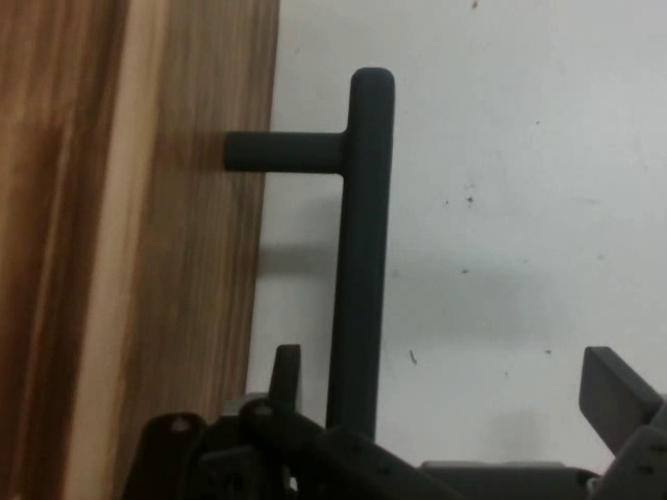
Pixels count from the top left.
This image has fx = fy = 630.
Looking at this photo, what's the depth of pixel (549, 25) (centimetres)? Format: JSON
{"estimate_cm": 28.2}
Distance between the black bar handle near (363, 260) and pixel (549, 25) please
[centimetres] Format: JSON
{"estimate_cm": 16.1}
Let me know the depth of the black bar handle near (363, 260). [centimetres] Format: JSON
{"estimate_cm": 19.2}
